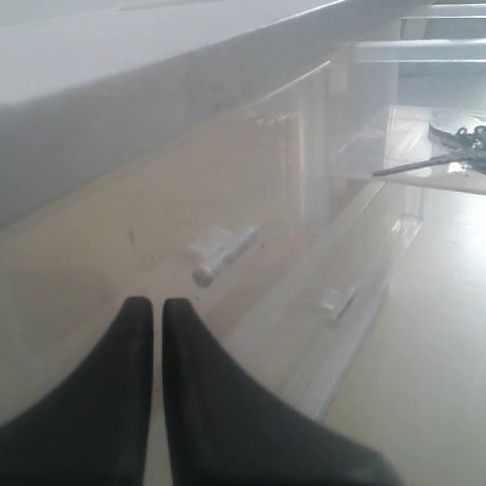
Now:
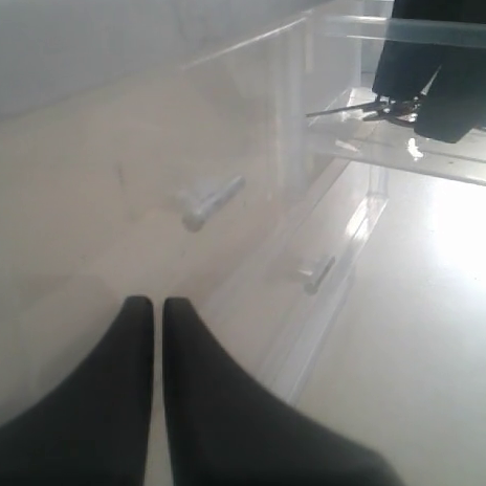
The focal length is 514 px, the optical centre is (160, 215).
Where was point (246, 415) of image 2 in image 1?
on the gripper
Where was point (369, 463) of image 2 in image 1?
on the gripper
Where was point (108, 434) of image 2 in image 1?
on the gripper
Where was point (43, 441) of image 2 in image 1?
on the gripper
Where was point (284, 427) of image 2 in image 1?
on the gripper
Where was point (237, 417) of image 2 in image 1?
on the gripper
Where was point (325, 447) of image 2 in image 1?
on the gripper
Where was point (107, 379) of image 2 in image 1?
on the gripper
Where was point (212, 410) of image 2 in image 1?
on the gripper
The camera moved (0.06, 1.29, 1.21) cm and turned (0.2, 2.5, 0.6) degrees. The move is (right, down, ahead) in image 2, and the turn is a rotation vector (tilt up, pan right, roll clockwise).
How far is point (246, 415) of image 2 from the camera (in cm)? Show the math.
In image 1: it moves with the camera, so can't triangulate
Depth by eye ≈ 6.8 cm
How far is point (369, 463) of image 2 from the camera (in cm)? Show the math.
In image 1: it moves with the camera, so can't triangulate
Depth by eye ≈ 5.4 cm
